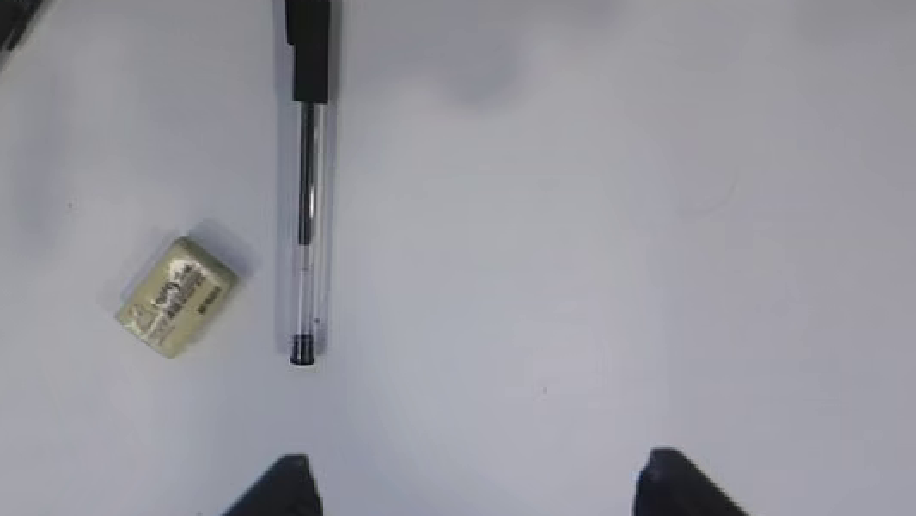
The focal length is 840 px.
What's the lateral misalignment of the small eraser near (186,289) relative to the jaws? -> Left by 8.6 cm.
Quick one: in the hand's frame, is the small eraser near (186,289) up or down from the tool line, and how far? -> Down by 3.2 cm.
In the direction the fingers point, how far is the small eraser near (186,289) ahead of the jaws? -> 14.2 cm.
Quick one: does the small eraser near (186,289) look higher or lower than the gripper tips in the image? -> Higher.
